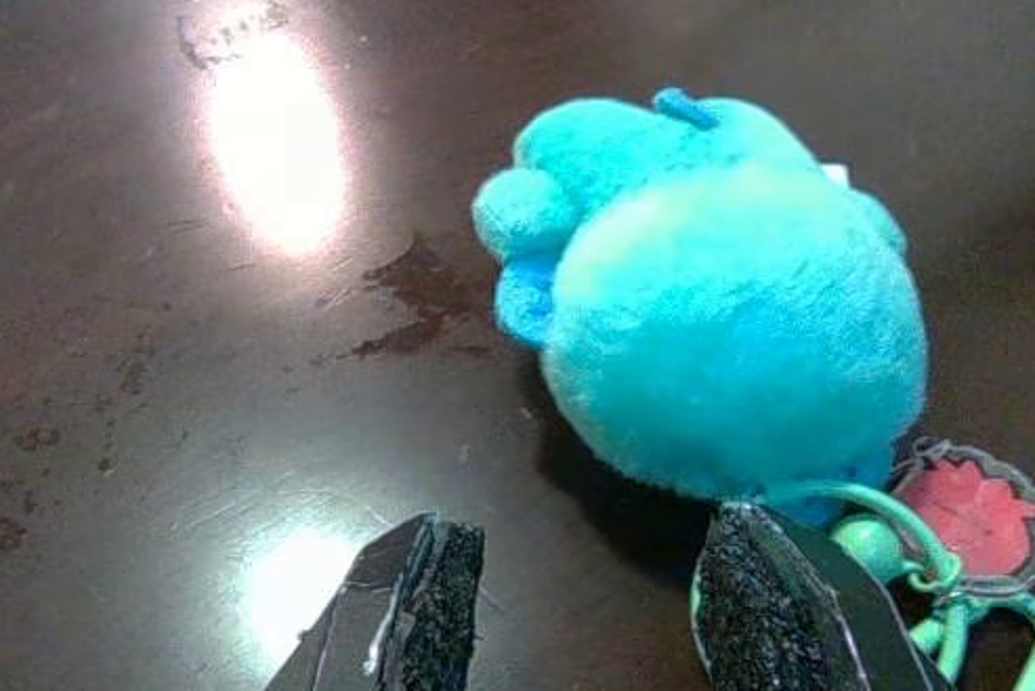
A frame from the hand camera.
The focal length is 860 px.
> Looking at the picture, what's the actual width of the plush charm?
about 6.7 cm
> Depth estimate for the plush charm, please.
about 12.2 cm
